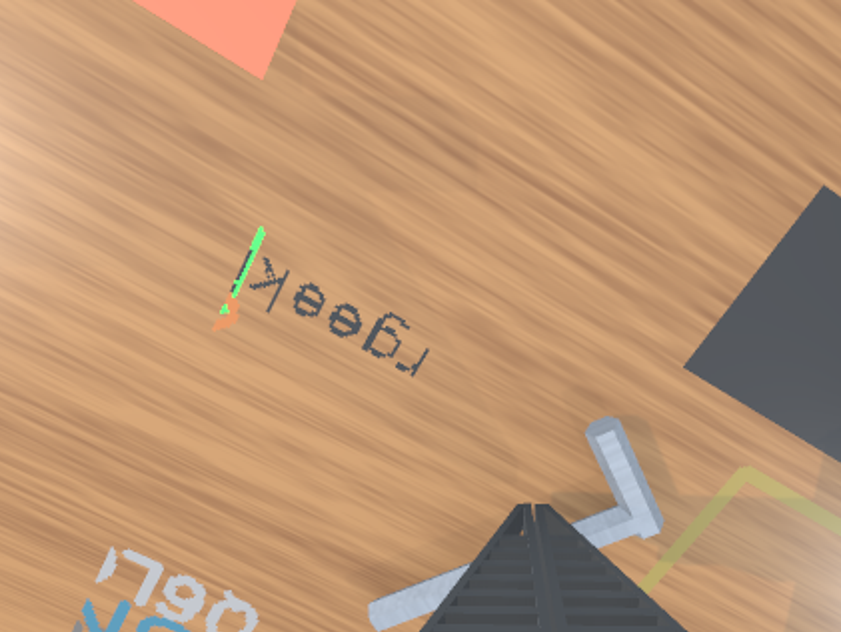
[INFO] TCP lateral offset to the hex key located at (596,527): Right: 1.3 centimetres.
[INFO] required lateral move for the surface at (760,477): Right.
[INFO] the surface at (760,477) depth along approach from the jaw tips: 0.6 centimetres.
